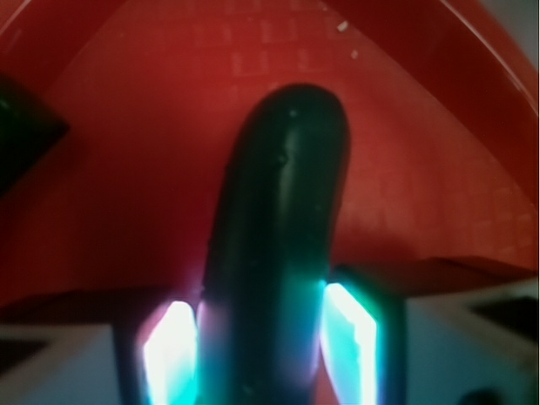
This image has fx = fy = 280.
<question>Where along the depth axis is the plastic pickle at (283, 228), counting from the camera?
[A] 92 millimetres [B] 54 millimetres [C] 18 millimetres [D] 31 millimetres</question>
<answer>B</answer>
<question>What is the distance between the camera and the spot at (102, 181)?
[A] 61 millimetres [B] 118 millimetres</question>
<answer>A</answer>
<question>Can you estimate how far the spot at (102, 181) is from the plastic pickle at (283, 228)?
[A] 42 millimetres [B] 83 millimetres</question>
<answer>A</answer>
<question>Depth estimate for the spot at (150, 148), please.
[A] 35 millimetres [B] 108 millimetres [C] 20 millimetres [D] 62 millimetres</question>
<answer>D</answer>
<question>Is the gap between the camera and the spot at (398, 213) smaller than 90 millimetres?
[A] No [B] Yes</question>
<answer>B</answer>
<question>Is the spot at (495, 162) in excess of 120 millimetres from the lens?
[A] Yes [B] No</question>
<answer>B</answer>
